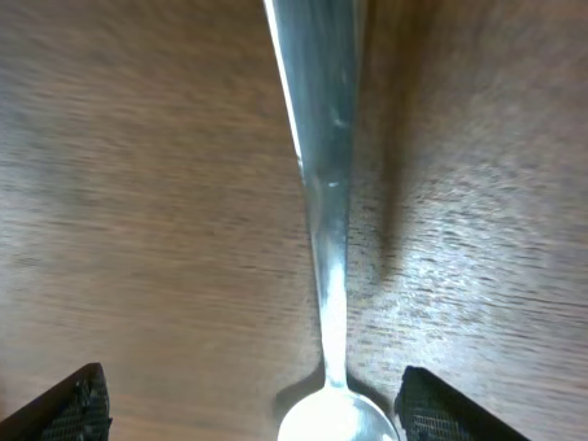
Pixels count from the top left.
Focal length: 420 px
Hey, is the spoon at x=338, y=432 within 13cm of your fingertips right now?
Yes
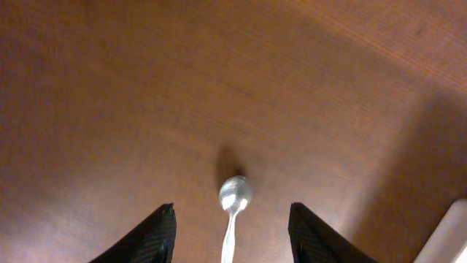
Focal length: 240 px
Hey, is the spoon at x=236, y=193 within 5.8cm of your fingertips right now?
No
